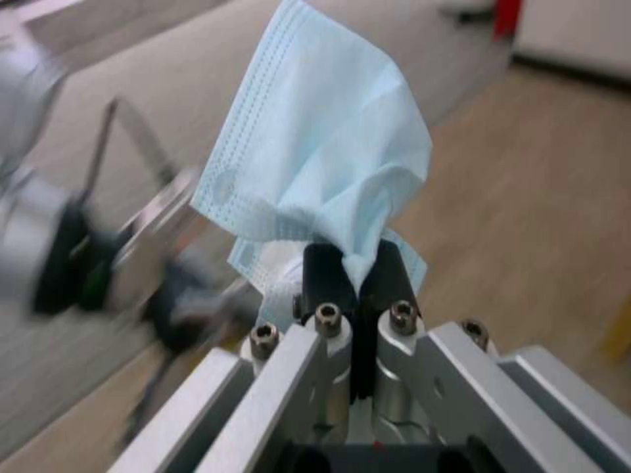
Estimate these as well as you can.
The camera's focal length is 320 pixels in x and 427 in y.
Estimate how far from the lens the light blue face mask at <322, 144> is. -> 0.137 metres
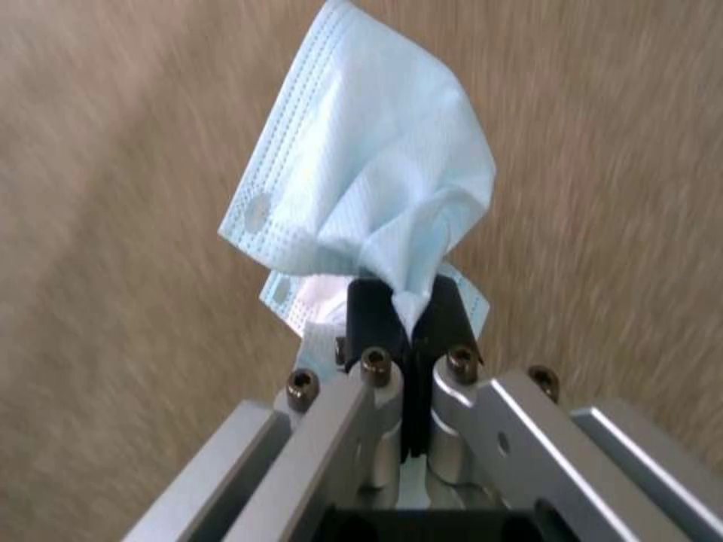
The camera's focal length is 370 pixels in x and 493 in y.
Estimate how far from the lens point <104, 255> is. -> 0.212 metres
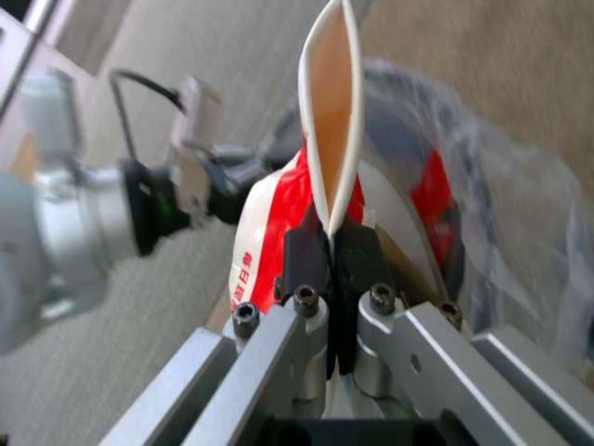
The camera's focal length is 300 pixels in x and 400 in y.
Estimate how far from the lens point <555, 128> is. -> 0.422 metres
